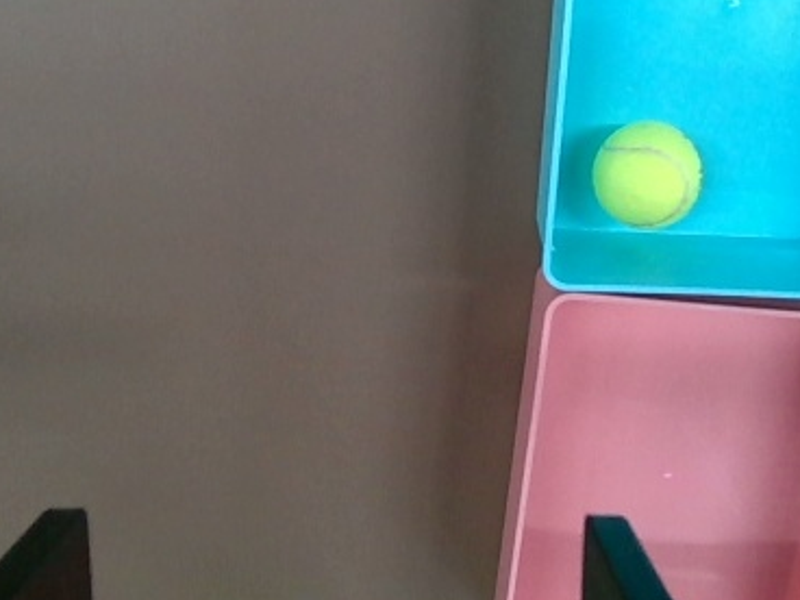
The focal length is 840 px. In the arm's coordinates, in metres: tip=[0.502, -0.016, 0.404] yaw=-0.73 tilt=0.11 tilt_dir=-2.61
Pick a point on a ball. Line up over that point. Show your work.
Ball: at (646, 170)
Going straight down, the gripper lands at: (397, 180)
Error right in the picture ≈ 0.149 m
Error up in the picture ≈ 0.015 m
Picture right, in the arm's axes = (cos(yaw), sin(yaw)) = (cos(-0.73), sin(-0.73)) = (0.745, -0.667)
Picture up, in the arm's axes = (-sin(yaw), cos(yaw)) = (0.667, 0.745)
Move = error right · picture right + error up · picture up = 0.149 · (0.745, -0.667) + 0.015 · (0.667, 0.745) = (0.121, -0.088) m
Goal = tip + move = (0.502, -0.016) + (0.121, -0.088) = (0.623, -0.104) m
Length of the move = √(0.121² + (-0.088)²) = 0.150 m
Already lined up (within 0.02 m)? 0.150 ≥ 0.02, so no
